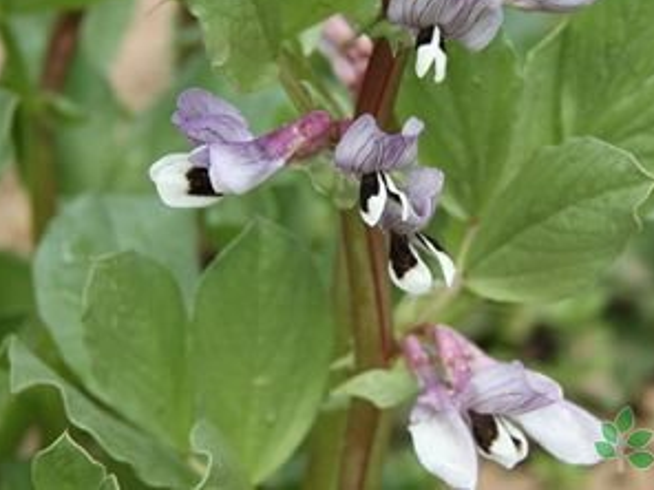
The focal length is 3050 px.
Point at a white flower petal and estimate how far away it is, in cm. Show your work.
Position in the image: (564, 431)
Edges: (518, 416), (599, 457)
Size in pixels = √((599 - 518)² + (457 - 416)²) = 91 px
Actual size ≈ 1.5 cm
Distance from the camera = focal length · actual size / size in pixels = 3050 · 1.5 / 91 = 50.3 cm
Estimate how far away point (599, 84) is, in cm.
53.1
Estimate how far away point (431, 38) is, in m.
0.466
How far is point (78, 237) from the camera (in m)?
0.576
